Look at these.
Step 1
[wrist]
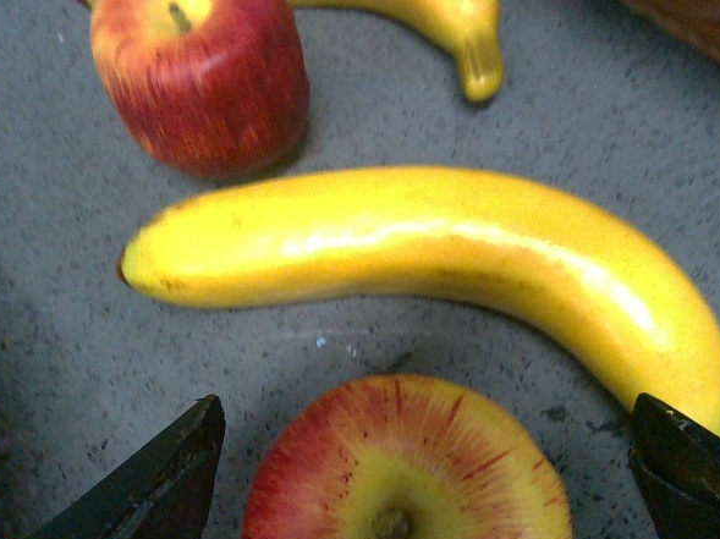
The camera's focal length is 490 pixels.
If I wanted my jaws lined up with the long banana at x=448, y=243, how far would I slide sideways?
Should be 1.2 cm right.
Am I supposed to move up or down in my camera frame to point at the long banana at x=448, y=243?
Up from the camera's view.
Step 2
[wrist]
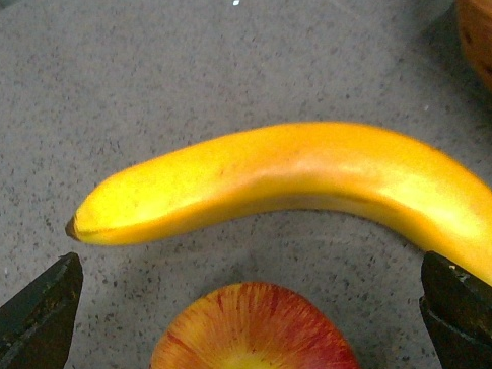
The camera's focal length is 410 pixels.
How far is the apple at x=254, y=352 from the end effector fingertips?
Looks like 2.9 cm.
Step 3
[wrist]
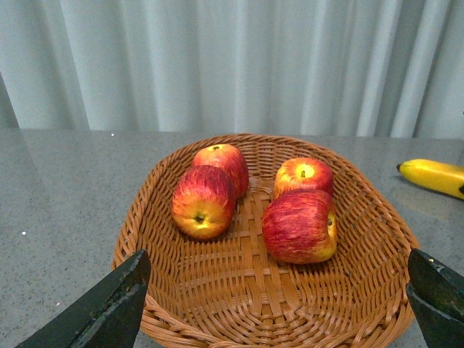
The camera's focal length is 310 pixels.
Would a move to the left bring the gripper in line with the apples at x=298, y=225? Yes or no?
No.
